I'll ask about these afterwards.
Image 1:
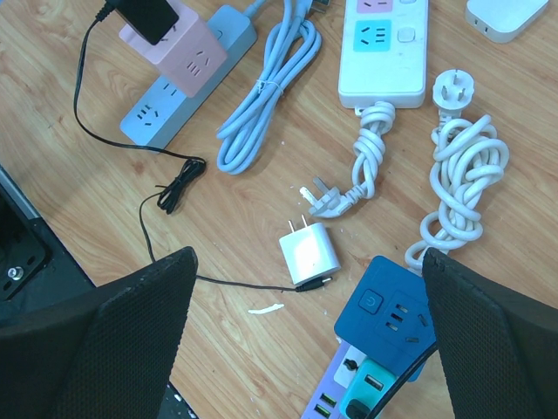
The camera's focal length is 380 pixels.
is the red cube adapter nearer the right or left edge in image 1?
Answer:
left
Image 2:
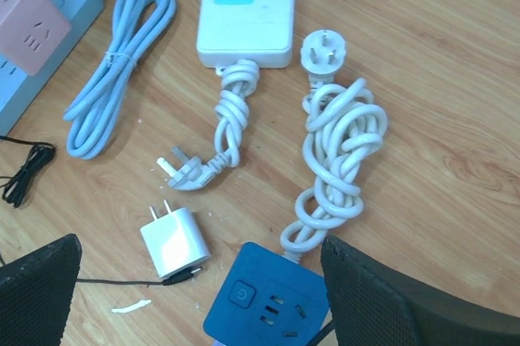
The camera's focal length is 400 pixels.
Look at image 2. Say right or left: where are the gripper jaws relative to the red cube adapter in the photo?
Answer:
right
